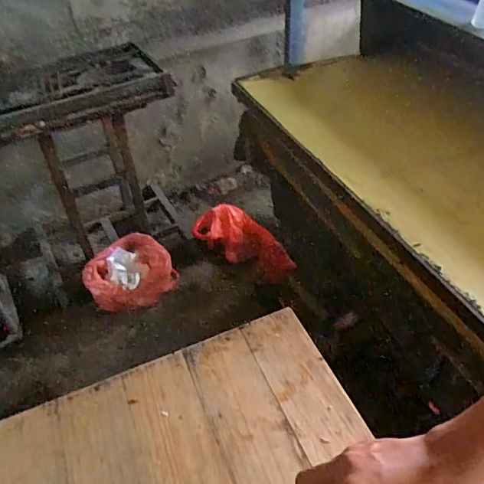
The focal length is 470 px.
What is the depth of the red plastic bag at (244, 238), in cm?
180.8
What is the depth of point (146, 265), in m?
1.591
